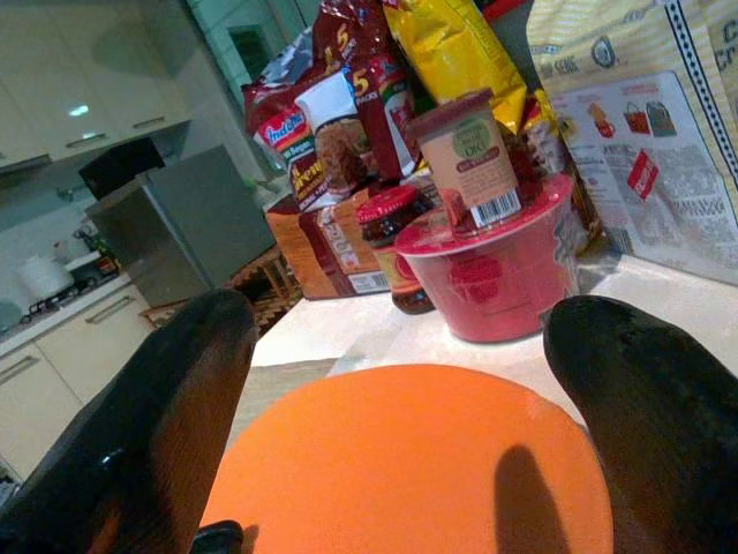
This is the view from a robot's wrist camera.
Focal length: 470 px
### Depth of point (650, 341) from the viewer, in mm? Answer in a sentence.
Seen from the camera, point (650, 341) lies at a depth of 73 millimeters.

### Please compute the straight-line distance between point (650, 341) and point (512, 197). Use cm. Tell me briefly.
Straight-line distance, point (650, 341) to point (512, 197): 22.7 centimeters.

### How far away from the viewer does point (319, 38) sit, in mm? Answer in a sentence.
From where the picture was taken, point (319, 38) is about 438 millimeters away.

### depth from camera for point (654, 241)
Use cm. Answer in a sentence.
From the lens, point (654, 241) is about 31.7 centimeters away.

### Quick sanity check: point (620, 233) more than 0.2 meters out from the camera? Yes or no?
yes

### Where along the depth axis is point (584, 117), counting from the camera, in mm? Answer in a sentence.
Point (584, 117) is at a depth of 303 millimeters.

